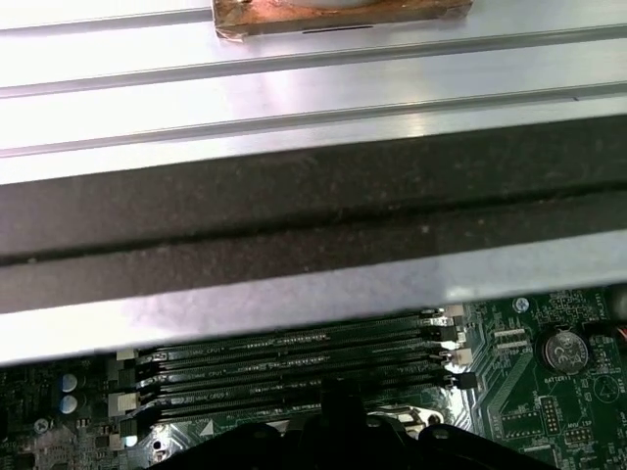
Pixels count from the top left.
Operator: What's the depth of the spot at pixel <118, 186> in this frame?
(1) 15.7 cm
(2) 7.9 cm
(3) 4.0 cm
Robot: (3) 4.0 cm
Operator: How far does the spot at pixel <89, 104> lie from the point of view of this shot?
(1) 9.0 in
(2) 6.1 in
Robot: (1) 9.0 in
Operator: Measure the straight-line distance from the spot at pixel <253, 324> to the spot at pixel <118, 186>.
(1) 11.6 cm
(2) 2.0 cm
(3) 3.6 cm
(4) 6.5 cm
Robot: (2) 2.0 cm
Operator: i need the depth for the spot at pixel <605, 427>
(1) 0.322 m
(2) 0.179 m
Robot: (2) 0.179 m
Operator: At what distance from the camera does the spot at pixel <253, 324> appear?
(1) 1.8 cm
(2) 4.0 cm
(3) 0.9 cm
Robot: (2) 4.0 cm
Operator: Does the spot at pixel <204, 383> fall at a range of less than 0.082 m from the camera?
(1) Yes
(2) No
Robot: (2) No
